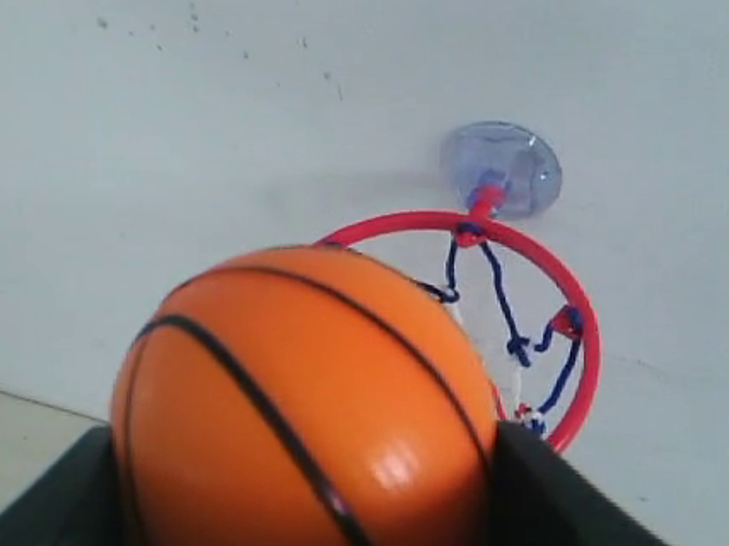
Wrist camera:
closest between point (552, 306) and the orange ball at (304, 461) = The orange ball at (304, 461)
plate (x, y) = No plate in this image
